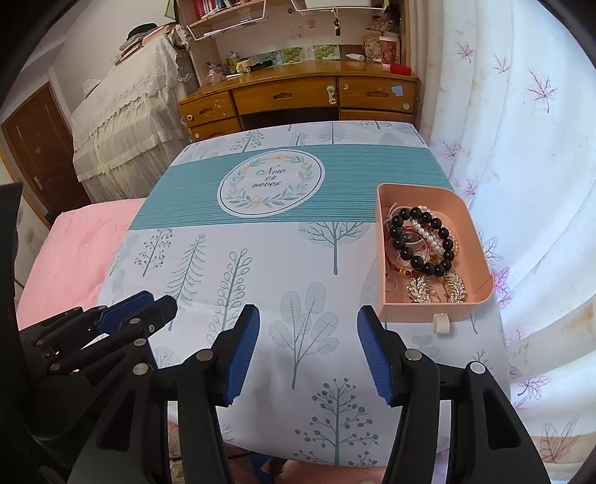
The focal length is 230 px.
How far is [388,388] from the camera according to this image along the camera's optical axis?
2.56 inches

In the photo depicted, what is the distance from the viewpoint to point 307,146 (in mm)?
457

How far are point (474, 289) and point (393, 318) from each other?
11.7 centimetres

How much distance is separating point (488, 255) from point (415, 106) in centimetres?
75.7

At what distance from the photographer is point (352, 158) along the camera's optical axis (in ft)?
1.344

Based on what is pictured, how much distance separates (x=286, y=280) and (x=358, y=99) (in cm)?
91.3

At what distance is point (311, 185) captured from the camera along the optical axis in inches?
14.71

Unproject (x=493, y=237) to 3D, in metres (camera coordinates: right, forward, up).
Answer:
(0.383, 0.355, 0.037)

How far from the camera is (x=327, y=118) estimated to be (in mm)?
918

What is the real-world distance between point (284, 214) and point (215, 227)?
116 millimetres

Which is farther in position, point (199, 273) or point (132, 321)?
point (199, 273)

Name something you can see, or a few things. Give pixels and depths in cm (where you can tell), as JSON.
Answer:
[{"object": "shallow peach-pink plastic tray", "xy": [463, 231], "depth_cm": 25.6}, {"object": "white leaf-print curtain", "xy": [529, 149]}, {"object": "black round-bead bracelet", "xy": [419, 240]}]

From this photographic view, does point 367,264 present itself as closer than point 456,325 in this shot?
No

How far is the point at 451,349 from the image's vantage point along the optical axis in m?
0.197

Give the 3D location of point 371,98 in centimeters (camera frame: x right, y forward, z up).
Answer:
(27.7, 78.5, 67.5)

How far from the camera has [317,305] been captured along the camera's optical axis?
0.828 feet

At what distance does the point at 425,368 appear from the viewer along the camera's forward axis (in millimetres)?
67

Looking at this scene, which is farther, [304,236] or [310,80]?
[310,80]
